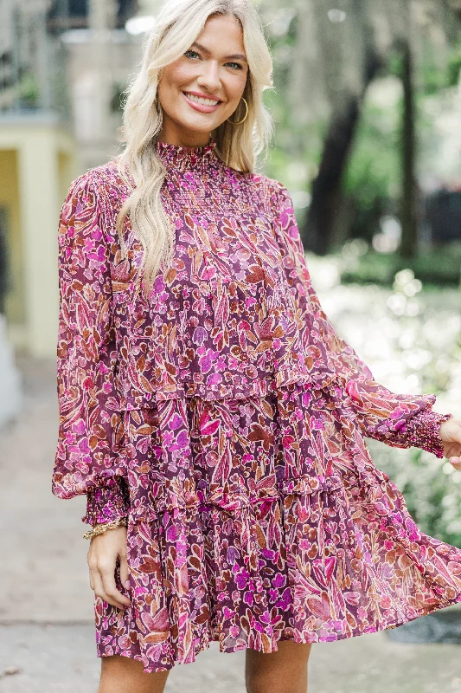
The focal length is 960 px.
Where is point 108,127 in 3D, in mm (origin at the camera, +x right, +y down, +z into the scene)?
(-2074, -3715, 16281)

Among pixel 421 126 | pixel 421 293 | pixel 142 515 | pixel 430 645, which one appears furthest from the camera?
pixel 421 126

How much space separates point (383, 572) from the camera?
90.6 inches

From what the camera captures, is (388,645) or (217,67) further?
(388,645)

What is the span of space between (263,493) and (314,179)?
15.6 m

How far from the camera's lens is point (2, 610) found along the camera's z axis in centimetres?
429

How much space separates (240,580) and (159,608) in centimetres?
19

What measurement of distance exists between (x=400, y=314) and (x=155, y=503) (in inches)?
243

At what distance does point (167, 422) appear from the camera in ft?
6.81

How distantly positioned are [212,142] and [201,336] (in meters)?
0.57

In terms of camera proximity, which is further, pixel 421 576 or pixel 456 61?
pixel 456 61

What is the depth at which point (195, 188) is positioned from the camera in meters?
2.29

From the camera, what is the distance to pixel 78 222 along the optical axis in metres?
2.10

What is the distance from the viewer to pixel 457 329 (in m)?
7.24

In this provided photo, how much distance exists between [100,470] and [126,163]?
717mm

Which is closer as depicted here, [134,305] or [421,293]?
[134,305]

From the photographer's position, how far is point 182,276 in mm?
2129

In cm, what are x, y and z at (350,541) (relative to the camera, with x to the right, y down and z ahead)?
(28, 45, 222)

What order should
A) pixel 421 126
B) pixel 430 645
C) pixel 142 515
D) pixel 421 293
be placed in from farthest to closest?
pixel 421 126, pixel 421 293, pixel 430 645, pixel 142 515

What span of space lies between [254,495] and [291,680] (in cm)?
49

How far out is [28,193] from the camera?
12.9 meters

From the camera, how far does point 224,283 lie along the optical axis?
2.15 metres

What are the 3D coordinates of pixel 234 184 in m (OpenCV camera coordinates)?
(0.01, -0.40, 2.39)
